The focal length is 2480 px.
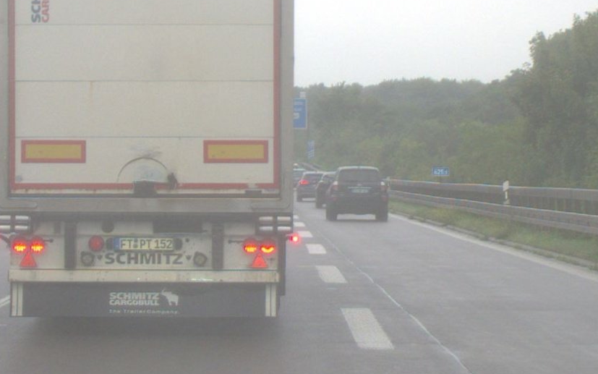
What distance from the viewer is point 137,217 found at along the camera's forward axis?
20.5 meters

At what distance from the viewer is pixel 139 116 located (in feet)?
67.2

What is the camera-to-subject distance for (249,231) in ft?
67.3

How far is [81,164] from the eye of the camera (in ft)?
67.1

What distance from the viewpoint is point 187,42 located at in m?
20.5

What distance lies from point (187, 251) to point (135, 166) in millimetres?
819

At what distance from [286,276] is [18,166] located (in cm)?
240

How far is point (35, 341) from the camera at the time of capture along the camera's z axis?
20424 millimetres

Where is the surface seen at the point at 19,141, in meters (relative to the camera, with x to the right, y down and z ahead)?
(-2.31, -0.38, 20.47)

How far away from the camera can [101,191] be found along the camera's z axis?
67.3 feet

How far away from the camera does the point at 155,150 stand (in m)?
20.5

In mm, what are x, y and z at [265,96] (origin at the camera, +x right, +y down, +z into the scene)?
(-277, -741, 20508)

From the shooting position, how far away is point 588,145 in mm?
80027

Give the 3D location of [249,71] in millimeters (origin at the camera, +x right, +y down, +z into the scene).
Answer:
(-412, -949, 20487)

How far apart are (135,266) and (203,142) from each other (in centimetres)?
117

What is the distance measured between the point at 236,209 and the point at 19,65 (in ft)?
7.08

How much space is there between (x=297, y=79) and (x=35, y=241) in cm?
255

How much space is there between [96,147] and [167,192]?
28.6 inches
